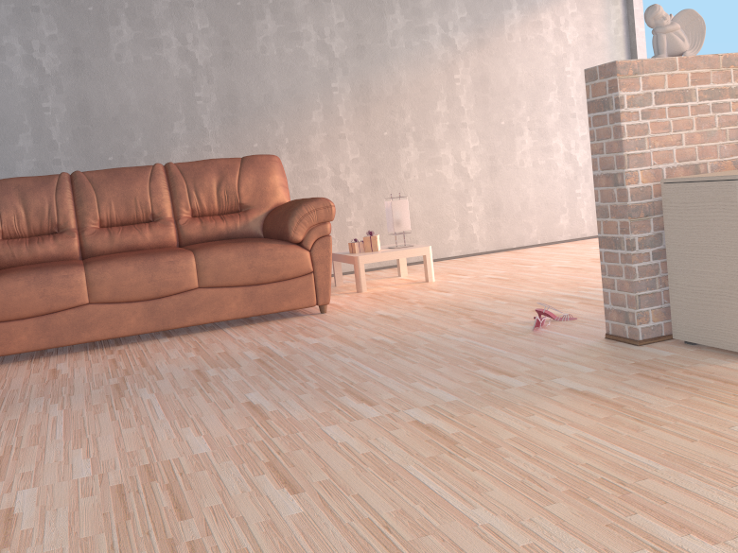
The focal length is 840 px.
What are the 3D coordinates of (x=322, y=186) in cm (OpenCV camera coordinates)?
(-36, -70, 648)

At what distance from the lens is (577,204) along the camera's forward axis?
726cm

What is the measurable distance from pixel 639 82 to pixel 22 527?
2477 millimetres

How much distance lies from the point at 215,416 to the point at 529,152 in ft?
16.1

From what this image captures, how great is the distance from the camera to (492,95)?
6913 millimetres

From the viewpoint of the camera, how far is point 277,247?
461 centimetres

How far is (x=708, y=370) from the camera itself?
2712 mm

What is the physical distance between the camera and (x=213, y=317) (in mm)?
4516

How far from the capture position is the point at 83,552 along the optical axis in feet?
5.95

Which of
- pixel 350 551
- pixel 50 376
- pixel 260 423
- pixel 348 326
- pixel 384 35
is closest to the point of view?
pixel 350 551

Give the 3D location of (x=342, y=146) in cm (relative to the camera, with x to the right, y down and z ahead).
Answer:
(-20, -102, 651)

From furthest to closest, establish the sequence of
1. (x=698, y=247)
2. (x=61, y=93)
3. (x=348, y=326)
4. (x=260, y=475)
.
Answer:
(x=61, y=93), (x=348, y=326), (x=698, y=247), (x=260, y=475)

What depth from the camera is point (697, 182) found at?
288 centimetres

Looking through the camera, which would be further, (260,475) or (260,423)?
(260,423)

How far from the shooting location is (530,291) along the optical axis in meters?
4.73

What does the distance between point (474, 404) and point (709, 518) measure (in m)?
1.02

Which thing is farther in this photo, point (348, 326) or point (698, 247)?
point (348, 326)

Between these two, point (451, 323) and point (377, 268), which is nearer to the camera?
point (451, 323)

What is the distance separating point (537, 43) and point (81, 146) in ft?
12.4

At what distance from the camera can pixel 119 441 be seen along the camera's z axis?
8.60 ft

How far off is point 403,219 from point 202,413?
121 inches

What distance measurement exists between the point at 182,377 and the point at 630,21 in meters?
5.56

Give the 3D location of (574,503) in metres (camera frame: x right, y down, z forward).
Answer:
(0.44, 0.48, 1.79)
